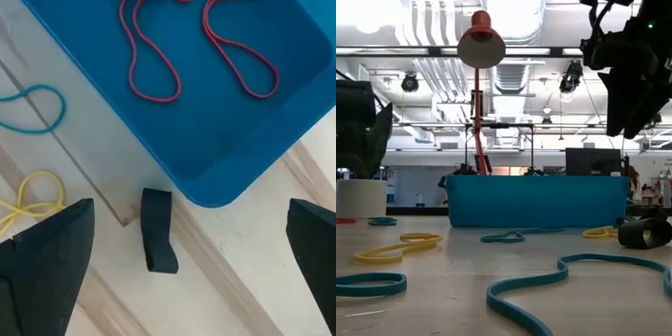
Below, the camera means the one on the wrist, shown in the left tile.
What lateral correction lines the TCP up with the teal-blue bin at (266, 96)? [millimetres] right 63
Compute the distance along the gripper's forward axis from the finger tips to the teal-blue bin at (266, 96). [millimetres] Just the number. 142
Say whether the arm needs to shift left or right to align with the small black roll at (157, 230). left
